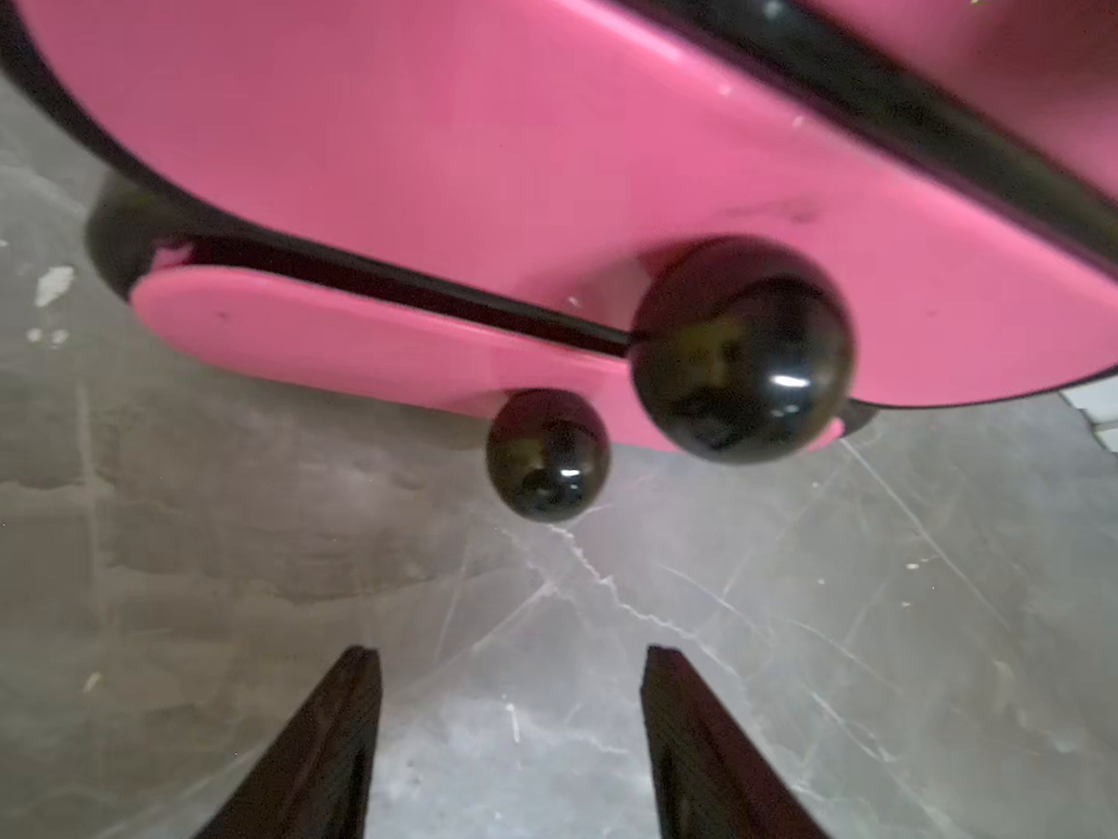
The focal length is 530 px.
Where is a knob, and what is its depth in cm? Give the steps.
Position in the image: (549, 441)
Edges: (548, 390), (548, 521)
Span in the image = 521 - 390 = 131 px
Physical span ≈ 2.9 cm
Distance = focal length × physical span / span in the image = 530 × 2.9 / 131 = 11.7 cm
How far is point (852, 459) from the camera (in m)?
0.226
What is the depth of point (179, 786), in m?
0.110
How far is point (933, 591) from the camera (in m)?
0.224
